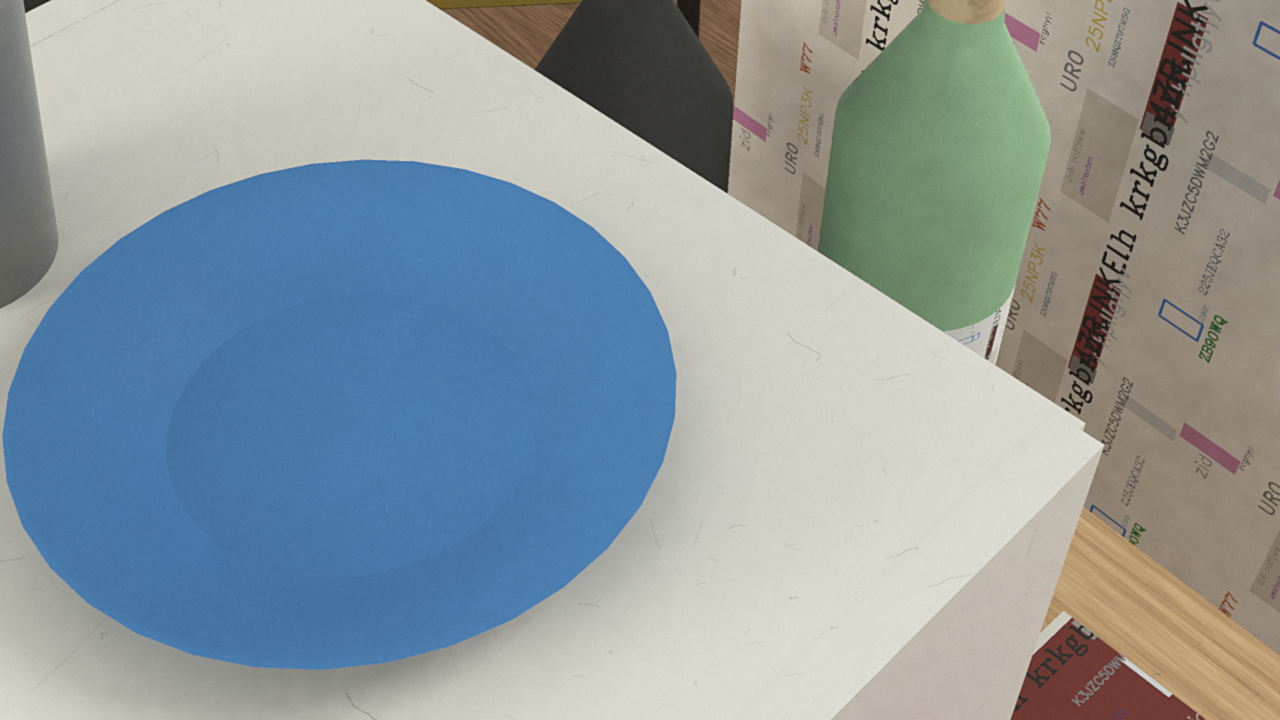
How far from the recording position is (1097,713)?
2.518 feet

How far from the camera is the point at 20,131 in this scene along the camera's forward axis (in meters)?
0.499

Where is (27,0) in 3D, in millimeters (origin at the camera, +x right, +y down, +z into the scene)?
(-362, -212, 1020)

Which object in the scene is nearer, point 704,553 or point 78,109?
point 704,553

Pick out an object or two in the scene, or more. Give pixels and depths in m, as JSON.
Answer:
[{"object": "plate", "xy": [339, 414], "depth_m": 0.503}]

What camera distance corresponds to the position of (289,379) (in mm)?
511

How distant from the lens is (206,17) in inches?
24.89

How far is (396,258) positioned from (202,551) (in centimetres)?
11.8

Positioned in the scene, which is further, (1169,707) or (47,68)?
(1169,707)

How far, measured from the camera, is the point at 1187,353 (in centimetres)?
116.9

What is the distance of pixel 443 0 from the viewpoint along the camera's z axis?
1.933 metres

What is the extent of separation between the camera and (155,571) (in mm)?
454

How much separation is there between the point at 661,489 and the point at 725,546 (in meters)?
0.026

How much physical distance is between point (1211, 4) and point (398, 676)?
744mm

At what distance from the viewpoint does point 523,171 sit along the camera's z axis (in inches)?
22.80

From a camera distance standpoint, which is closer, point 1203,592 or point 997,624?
point 997,624

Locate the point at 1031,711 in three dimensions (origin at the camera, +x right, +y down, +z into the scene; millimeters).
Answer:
(174, 156, 768)

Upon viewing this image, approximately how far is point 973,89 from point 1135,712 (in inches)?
11.66
